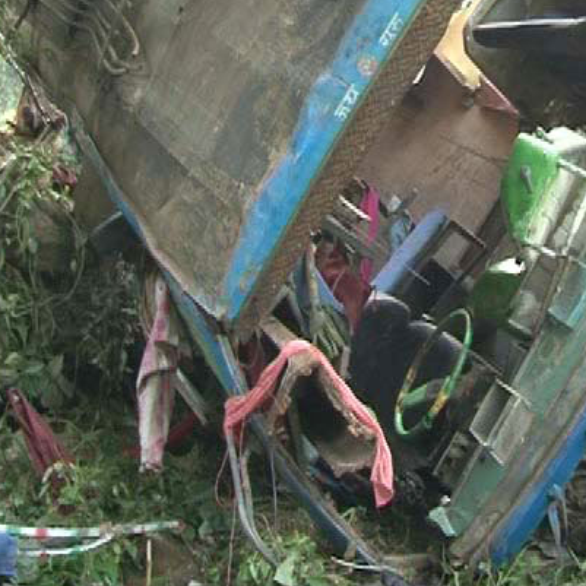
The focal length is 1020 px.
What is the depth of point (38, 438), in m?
3.09
